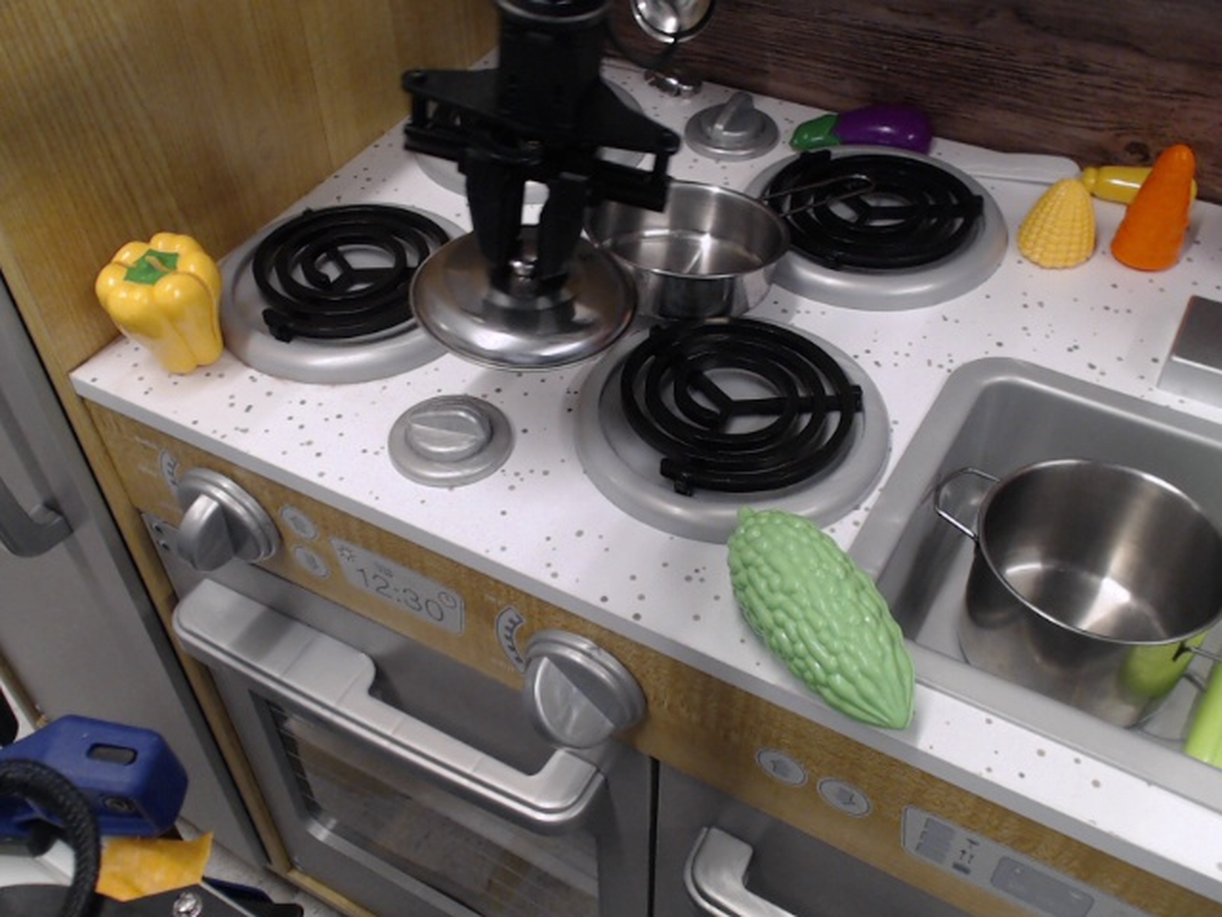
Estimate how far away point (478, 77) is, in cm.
42.8
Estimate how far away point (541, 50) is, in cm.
39.1
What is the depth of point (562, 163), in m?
0.43
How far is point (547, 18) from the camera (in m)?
0.37
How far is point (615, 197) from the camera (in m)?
0.43
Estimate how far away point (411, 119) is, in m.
0.44
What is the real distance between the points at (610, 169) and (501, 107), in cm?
4.7
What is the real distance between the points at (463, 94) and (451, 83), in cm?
0.8
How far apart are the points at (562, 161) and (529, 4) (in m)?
0.07
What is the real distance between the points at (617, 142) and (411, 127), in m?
0.08
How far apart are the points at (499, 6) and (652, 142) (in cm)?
7.1
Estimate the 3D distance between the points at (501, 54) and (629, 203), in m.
0.07
